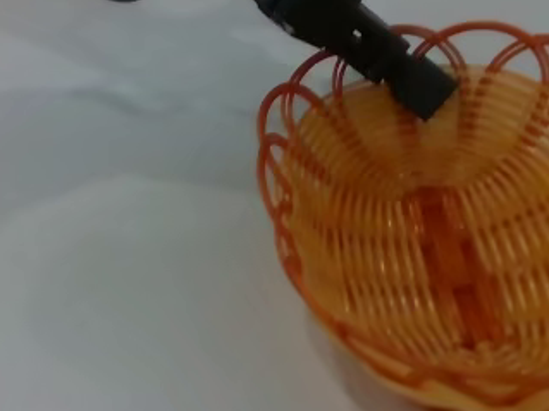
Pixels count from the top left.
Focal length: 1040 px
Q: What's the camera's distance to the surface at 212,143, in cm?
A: About 43.4 cm.
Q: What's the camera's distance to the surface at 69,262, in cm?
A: About 37.3 cm.
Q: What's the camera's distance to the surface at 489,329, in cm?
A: About 31.9 cm.
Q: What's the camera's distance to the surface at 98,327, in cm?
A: About 34.2 cm.
